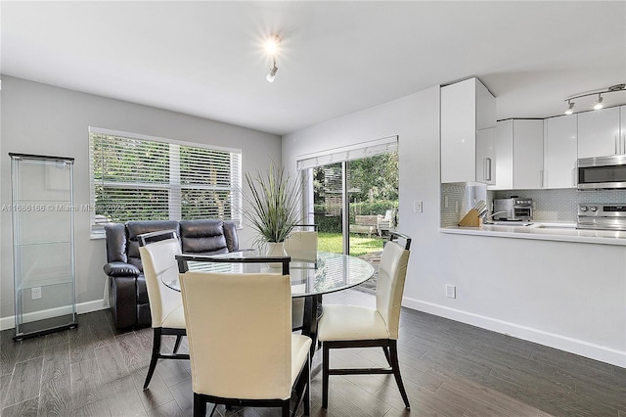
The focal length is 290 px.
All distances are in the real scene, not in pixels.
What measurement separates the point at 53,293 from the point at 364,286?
3.52 meters

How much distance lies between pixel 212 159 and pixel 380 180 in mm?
2487

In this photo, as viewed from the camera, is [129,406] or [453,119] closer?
[129,406]

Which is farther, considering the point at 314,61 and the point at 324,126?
the point at 324,126

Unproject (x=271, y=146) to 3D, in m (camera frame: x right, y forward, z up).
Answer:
(-0.72, 5.02, 1.08)

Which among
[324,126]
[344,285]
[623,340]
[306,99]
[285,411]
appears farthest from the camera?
[324,126]

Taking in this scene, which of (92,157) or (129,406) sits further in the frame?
(92,157)

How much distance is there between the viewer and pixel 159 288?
6.14 ft

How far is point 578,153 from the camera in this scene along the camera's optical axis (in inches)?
154

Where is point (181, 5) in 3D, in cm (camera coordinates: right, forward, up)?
(-81, 177, 125)

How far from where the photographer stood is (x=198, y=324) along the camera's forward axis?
1.19 meters

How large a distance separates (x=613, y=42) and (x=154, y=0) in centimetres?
328

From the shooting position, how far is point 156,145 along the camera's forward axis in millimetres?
3773

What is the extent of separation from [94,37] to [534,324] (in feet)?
13.9

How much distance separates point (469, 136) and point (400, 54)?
3.69 feet

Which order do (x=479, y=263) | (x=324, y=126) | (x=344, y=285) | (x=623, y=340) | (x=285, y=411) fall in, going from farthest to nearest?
(x=324, y=126) → (x=479, y=263) → (x=623, y=340) → (x=344, y=285) → (x=285, y=411)

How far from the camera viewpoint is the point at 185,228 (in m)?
3.65

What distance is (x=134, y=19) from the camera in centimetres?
190

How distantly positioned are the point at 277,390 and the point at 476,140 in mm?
2832

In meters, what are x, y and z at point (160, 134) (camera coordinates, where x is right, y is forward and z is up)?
(-2.00, 3.78, 0.97)

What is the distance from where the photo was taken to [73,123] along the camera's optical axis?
3154mm

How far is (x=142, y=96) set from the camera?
332cm

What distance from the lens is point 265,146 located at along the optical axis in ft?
16.2
